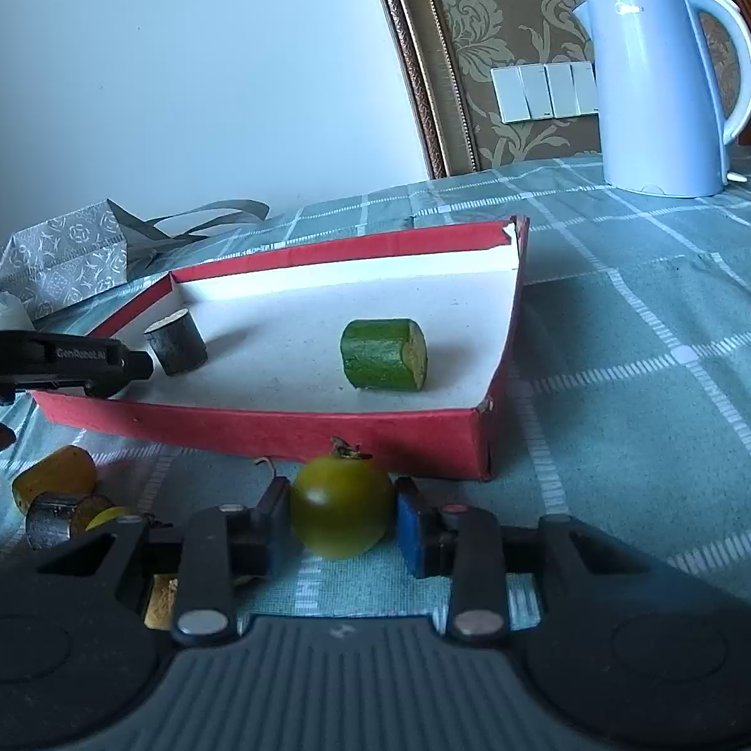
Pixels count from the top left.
Q1. Is the green tomato more than 13 mm in width? Return a boolean.
A1. true

Q2. Nearer to camera: the dark stub, or the green tomato?
A2. green tomato

